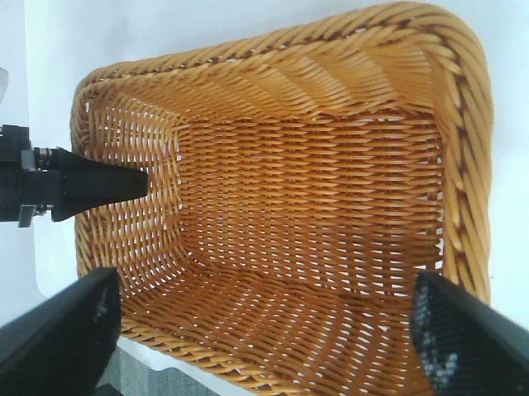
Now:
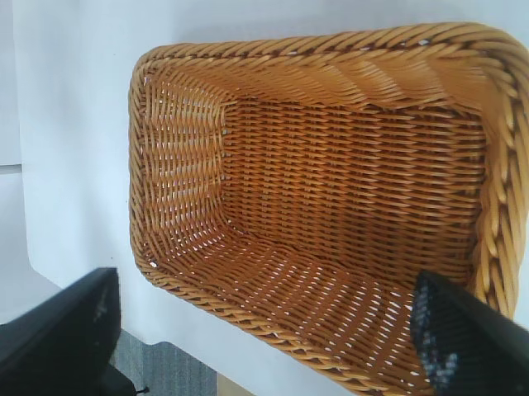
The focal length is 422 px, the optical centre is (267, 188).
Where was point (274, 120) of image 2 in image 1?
[228, 140]
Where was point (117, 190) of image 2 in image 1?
hidden
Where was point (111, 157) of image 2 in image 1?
hidden
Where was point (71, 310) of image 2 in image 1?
on the gripper
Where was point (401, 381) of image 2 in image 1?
out of view
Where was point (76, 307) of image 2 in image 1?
on the gripper
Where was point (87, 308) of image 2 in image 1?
on the gripper
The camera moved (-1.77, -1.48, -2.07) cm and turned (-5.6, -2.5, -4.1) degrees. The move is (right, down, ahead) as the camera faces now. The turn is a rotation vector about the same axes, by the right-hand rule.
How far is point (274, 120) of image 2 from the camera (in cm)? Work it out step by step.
Same point in image 1: (228, 140)
Lens distortion: small
Corrected for the turn = (228, 140) rotated by (5.6, 2.5, 4.1) degrees = (251, 96)
Parallax in y = 96 − 120 = -24 px
Pixels from centre = 96 − 188 = -92 px
Depth = (focal length × move down − pixels from centre × move ahead) ÷ parallax = (422 × (-1.48) − (-92) × (-2.07)) ÷ (-24) = (-624.56 − 190.44) ÷ (-24) = -815 ÷ (-24) = 34.0 cm
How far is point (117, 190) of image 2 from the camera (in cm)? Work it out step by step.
Same point in image 1: hidden, so can't triangulate
Estimated depth ≈ 50.7 cm
